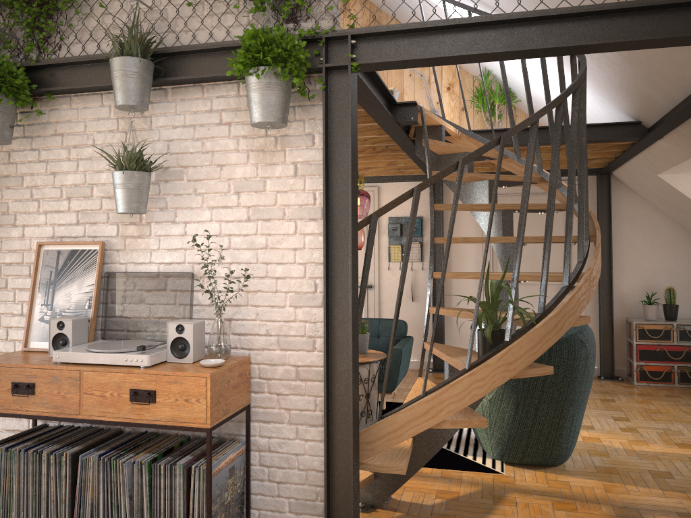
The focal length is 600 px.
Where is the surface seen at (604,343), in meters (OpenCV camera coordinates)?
(2.98, 1.27, 6.88)

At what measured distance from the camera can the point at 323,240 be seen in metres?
2.80

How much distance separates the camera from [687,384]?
6391mm

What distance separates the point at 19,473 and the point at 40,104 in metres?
1.92

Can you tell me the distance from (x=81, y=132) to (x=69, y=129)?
74 millimetres

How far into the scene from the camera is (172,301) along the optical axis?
10.1 feet

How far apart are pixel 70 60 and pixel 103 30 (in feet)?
0.81

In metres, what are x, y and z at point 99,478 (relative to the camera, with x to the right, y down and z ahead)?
(-1.10, 1.10, 2.67)

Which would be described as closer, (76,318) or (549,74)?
(76,318)

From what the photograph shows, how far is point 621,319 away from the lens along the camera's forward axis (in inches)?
272

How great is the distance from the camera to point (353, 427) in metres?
2.75

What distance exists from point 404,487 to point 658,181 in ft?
13.2

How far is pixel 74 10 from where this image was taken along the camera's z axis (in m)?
3.29

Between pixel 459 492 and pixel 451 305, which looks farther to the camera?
pixel 451 305

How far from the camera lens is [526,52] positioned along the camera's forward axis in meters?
2.64

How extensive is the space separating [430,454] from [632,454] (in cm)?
189

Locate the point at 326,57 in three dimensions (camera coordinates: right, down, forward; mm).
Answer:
(-89, -842, 2859)

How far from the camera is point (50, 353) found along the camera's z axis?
2.95 m

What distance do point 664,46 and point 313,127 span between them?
1595 millimetres

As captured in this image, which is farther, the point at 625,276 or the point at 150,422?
the point at 625,276

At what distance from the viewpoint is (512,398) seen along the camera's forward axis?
3.99m

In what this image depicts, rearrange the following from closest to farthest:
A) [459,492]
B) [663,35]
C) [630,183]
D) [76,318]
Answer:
[663,35]
[76,318]
[459,492]
[630,183]

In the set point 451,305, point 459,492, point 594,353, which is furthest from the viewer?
point 451,305
